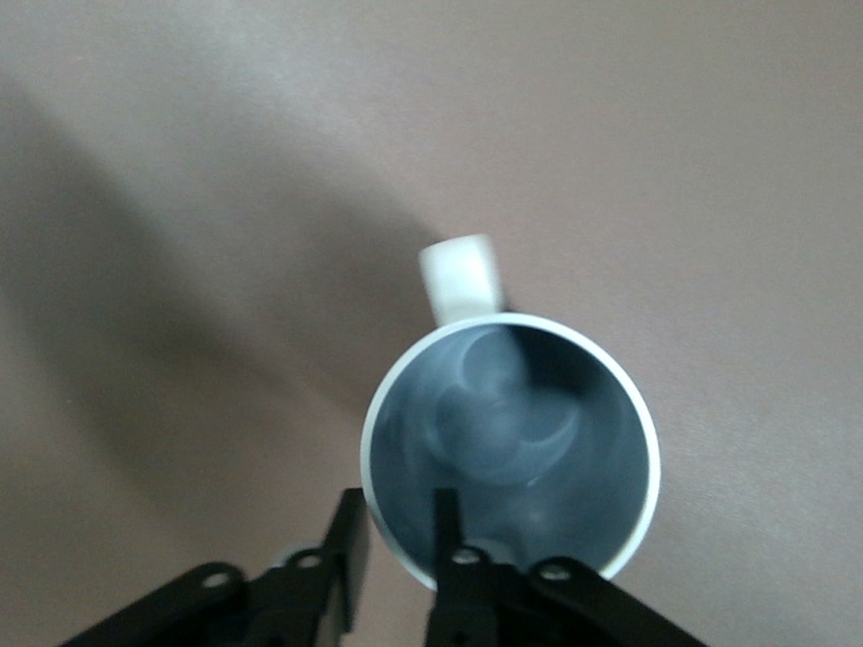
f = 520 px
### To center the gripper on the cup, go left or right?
right

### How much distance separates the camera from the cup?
~20.1 centimeters

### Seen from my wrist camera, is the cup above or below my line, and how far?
up: 2.4 centimeters

